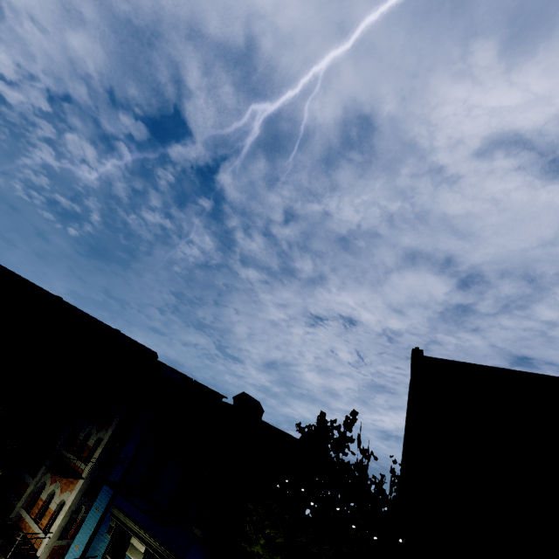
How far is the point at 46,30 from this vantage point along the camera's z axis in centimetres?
7769

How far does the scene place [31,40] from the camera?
77.1 m

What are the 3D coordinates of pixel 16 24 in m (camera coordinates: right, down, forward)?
(-69.37, -67.30, 73.62)

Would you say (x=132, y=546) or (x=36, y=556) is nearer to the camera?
(x=132, y=546)

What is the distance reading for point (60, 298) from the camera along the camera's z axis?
63.2ft

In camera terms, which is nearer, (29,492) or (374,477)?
(374,477)

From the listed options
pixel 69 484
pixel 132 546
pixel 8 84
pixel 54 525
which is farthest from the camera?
pixel 8 84

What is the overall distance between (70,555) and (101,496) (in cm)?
179

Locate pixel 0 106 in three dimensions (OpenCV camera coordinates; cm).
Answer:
(-7938, -4907, 7950)

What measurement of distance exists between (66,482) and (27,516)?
1.97 meters

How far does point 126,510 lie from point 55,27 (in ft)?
390

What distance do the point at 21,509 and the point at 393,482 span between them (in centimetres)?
1645

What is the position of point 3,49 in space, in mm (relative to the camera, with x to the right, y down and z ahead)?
(-73932, -61552, 74750)

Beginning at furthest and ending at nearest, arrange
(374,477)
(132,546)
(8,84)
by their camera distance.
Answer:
(8,84) > (132,546) > (374,477)

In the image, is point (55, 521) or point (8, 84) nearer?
point (55, 521)

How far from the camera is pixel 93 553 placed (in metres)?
10.1

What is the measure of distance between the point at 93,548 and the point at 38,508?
4.41 meters

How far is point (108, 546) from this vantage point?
10.1 m

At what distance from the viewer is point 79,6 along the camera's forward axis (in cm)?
7844

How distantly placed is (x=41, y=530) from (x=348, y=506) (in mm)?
14072

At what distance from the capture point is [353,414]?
5234mm

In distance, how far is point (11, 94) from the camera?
79.9 m

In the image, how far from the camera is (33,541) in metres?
11.5
